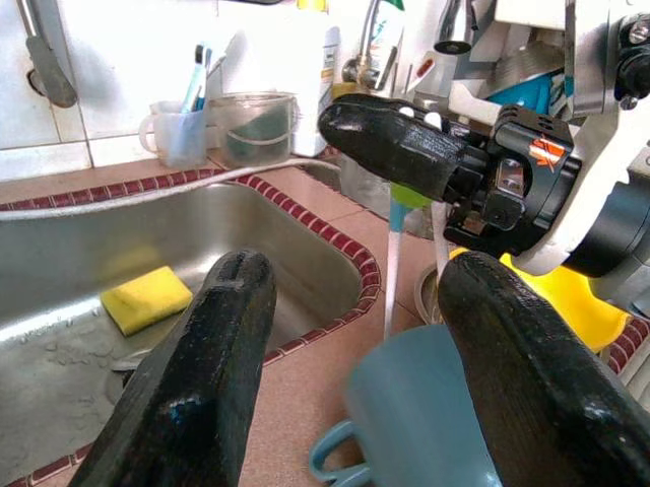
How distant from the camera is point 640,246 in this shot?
0.149m

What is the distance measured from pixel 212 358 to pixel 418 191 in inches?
5.24

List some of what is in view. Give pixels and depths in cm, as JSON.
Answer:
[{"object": "mug", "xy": [427, 415], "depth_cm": 17.9}]

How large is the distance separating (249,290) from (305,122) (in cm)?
57.2

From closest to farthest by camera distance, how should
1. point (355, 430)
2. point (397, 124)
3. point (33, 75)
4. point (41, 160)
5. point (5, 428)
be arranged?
point (397, 124) < point (355, 430) < point (5, 428) < point (33, 75) < point (41, 160)

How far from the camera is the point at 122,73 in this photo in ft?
1.672

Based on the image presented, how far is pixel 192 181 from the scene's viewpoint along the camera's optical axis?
549mm

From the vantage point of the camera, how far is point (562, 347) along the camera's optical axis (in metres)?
0.065

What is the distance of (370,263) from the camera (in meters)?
0.411

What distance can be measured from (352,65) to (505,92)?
34.4 cm

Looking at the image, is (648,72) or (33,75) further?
(33,75)

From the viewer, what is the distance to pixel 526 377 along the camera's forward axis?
0.065 meters

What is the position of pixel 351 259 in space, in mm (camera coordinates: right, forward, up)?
(25, 426, -19)

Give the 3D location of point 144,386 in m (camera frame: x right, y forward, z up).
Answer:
(-0.028, 0.062, -0.023)

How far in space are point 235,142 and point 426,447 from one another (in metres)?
0.462

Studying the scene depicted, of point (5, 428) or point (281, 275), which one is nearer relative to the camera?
point (5, 428)

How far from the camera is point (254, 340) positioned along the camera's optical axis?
8.1 centimetres

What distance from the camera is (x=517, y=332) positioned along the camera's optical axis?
0.228 ft
